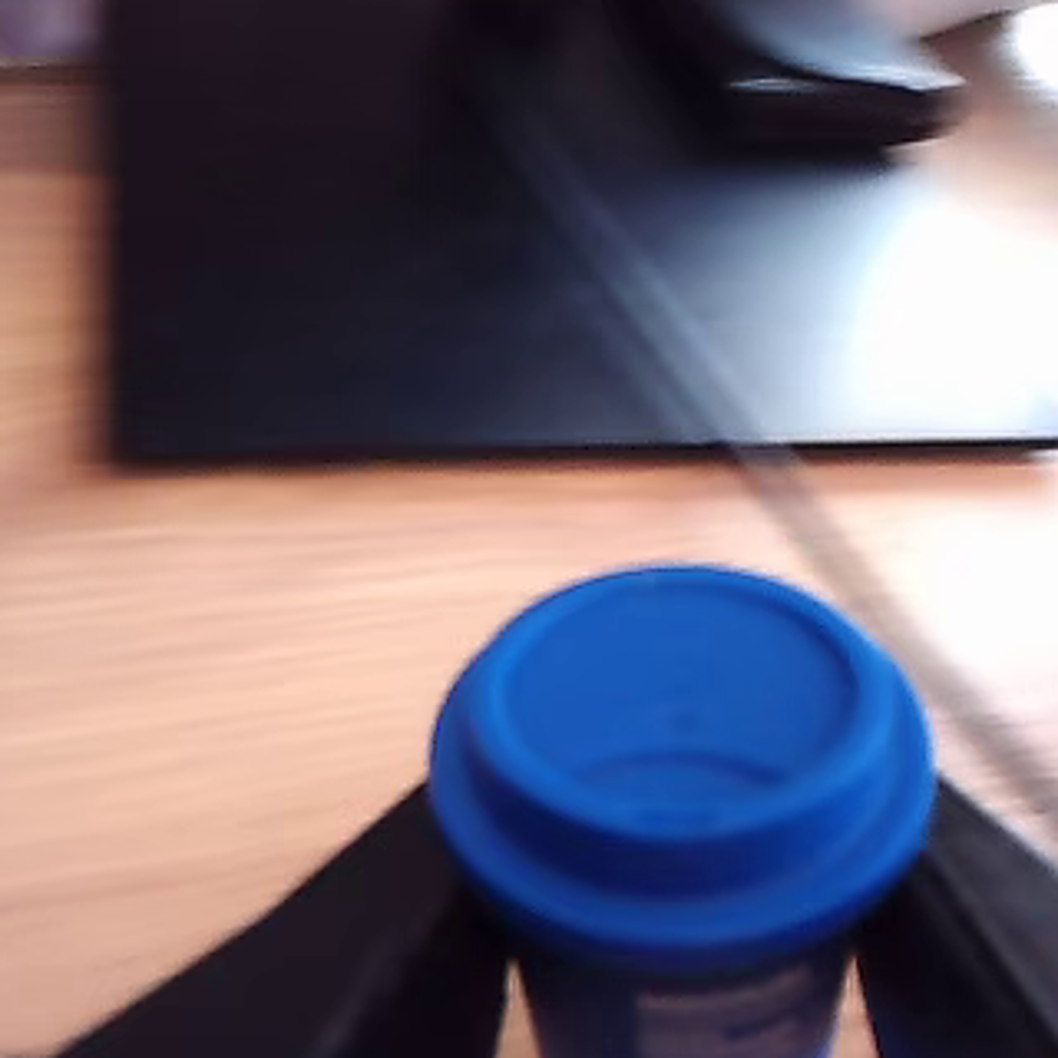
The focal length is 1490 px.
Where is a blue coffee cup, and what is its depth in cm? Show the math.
Location: (679, 788)
Edges: (514, 937), (929, 757)
Apparent span = √((929 − 514)² + (937 − 757)²) = 452 px
True span ≈ 2.9 cm
Distance = focal length × true span / apparent span = 1490 × 2.9 / 452 = 9.6 cm
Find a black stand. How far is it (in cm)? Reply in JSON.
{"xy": [348, 279], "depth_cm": 26.3}
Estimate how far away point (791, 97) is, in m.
0.327
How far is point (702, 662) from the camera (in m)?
0.096
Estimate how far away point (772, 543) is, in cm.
24.4
